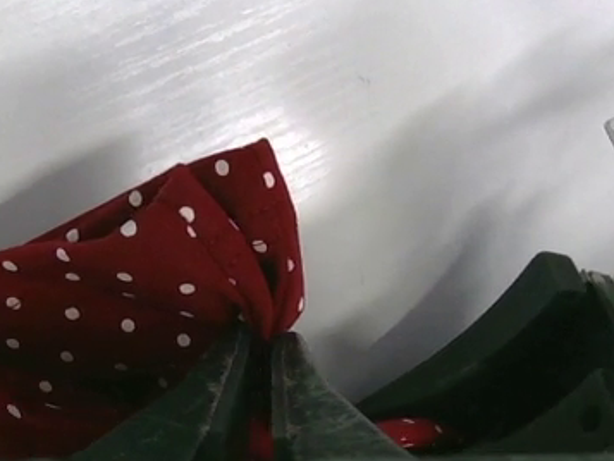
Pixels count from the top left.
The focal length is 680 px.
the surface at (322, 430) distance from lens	8.6cm
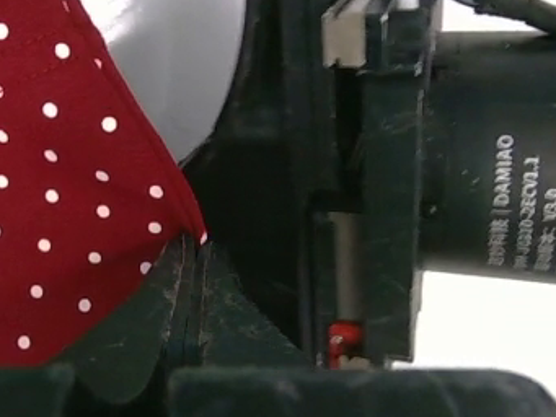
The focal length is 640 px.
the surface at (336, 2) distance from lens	11.6cm
